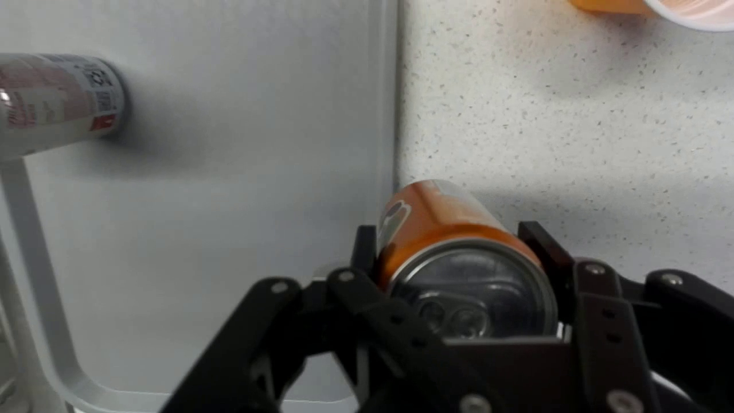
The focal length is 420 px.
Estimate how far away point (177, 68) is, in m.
0.295
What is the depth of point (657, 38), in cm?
27.5
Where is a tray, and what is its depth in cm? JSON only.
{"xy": [197, 205], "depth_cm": 32.9}
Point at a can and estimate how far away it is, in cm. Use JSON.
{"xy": [62, 95], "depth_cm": 24.0}
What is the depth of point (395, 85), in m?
0.292
